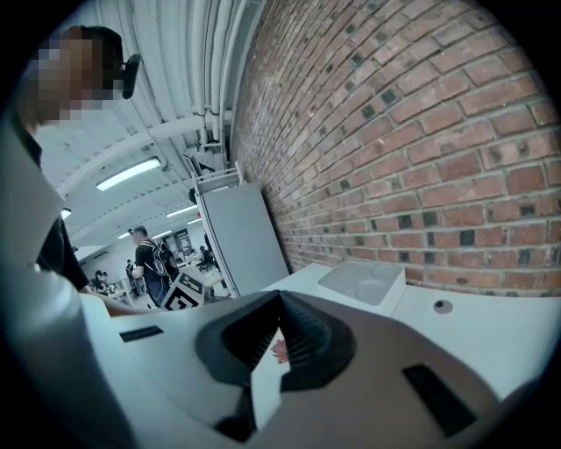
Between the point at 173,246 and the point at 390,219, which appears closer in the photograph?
the point at 390,219

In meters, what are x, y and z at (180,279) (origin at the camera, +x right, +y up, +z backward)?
(-0.188, -0.101, -0.200)

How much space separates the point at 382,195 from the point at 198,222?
15.443 feet

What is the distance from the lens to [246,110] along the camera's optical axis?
3.357 feet

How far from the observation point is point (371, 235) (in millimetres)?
443

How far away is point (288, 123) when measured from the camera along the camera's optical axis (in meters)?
0.623

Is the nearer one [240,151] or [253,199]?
[253,199]

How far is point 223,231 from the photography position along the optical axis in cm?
102.6

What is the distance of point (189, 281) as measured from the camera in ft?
0.725

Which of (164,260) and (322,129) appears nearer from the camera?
(322,129)

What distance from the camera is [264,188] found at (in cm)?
127.2

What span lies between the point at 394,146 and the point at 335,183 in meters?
0.268

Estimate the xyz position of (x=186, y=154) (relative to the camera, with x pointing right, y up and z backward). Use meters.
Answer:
(-1.658, 1.220, -1.854)

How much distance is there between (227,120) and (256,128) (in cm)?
112.3

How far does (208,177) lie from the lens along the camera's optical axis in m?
1.614

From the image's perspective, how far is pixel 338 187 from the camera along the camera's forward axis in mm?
509

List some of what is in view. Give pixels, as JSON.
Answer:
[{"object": "flower", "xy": [278, 352]}]

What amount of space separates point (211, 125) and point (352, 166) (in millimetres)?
1910
